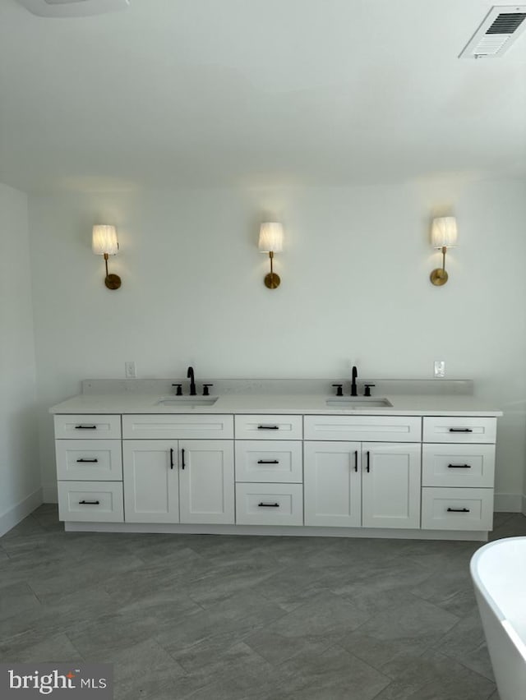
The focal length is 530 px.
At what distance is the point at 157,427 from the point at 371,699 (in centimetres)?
202

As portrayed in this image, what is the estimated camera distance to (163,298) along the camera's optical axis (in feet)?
13.2

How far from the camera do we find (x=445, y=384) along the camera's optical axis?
12.7ft

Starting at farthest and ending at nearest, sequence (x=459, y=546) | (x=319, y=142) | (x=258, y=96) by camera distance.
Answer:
1. (x=459, y=546)
2. (x=319, y=142)
3. (x=258, y=96)

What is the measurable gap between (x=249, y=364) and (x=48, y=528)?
1.82 m

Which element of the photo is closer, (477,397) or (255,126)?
(255,126)

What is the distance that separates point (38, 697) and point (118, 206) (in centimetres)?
309

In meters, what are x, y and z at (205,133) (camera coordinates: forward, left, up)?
(2.67, 0.29, 1.08)

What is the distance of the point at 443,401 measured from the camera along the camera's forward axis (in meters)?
3.62

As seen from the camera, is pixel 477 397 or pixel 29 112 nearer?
pixel 29 112

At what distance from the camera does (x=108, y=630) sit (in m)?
2.55

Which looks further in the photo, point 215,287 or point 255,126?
point 215,287

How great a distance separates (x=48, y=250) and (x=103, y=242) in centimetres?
52

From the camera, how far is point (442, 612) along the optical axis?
2.66 m

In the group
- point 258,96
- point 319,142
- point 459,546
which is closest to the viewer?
point 258,96

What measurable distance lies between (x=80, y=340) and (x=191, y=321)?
875mm

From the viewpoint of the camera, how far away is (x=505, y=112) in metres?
2.43

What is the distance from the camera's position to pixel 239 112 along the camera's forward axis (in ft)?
7.86

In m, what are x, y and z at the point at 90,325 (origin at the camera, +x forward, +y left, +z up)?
(4.08, 1.31, 0.18)

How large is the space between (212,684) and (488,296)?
3023mm

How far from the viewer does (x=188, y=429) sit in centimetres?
352

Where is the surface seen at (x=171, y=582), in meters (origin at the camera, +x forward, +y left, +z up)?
(2.99, 0.51, -1.30)

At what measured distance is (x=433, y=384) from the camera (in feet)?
12.7
